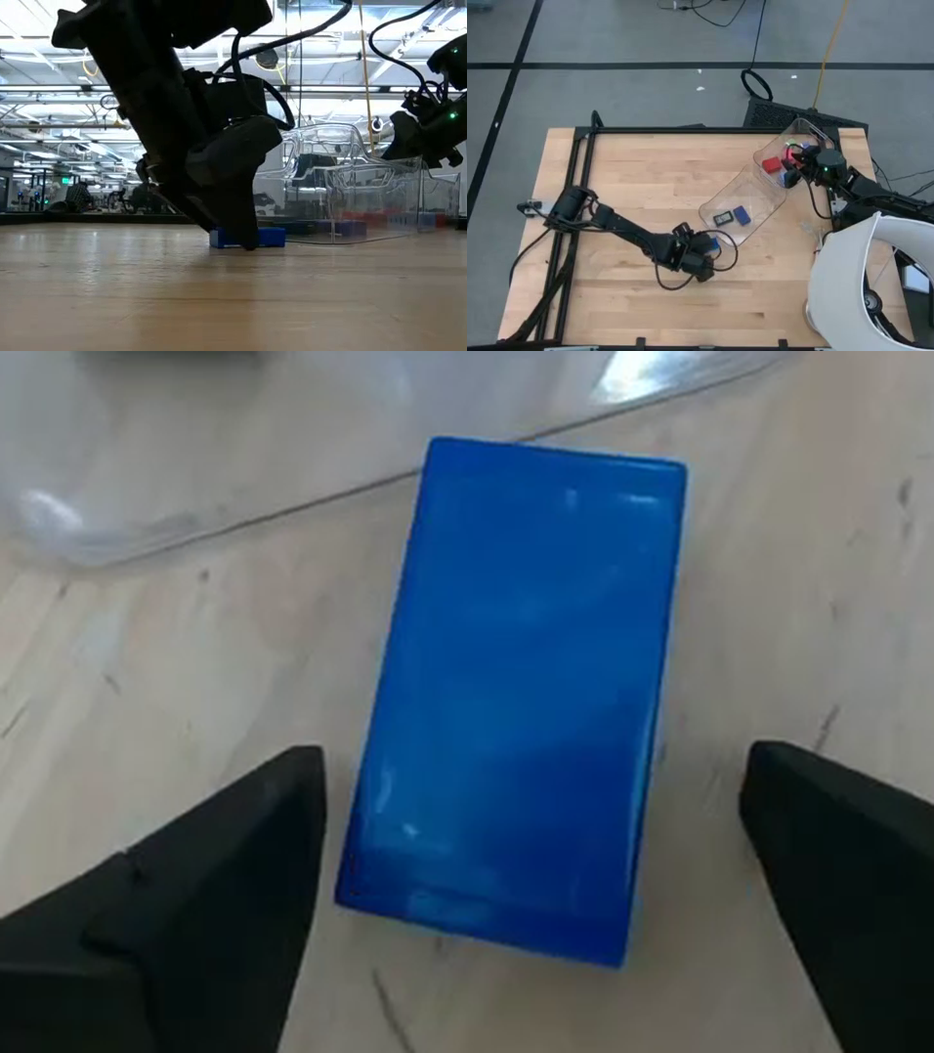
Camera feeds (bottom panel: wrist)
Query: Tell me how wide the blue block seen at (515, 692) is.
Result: 0.034 meters
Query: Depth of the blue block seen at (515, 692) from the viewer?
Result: 0.103 meters
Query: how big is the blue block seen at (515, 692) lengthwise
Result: 0.062 meters
